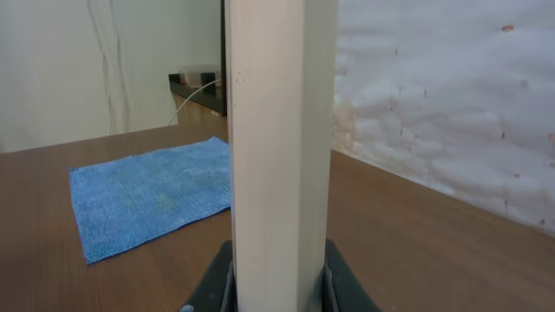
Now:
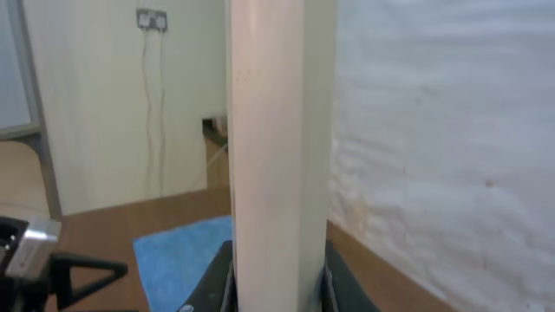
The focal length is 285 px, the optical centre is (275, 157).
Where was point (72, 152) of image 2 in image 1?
[17, 113]
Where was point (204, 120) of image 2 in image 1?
[171, 76]
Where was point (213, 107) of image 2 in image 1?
[183, 61]
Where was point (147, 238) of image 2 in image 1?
[90, 168]
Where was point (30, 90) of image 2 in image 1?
out of view
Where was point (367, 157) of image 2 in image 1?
[350, 49]
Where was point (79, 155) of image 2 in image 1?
[26, 118]
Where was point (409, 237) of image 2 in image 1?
[407, 132]
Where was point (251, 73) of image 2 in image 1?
moved
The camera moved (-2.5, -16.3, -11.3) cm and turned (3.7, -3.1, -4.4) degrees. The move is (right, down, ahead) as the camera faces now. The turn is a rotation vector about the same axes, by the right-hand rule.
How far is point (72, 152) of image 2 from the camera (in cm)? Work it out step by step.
Match in image 1: (17, 113)
Lens distortion: small
Corrected for the turn = (17, 113) rotated by (-3.7, 3.1, 4.4) degrees = (49, 115)
Shift in y = 115 - 152 = -37 px
Pixels from centre = 115 - 157 = -42 px
Depth = (focal length * move down - pixels from centre * move ahead) / shift = (285 * (-16.3) - (-42) * (-11.3)) / (-37) = (-4645.5 - 474.6) / (-37) = -5120.1 / (-37) = 138.4 cm
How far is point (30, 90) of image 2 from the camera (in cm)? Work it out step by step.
Match in image 1: out of view, so can't triangulate
Depth by eye ≈ 120.5 cm
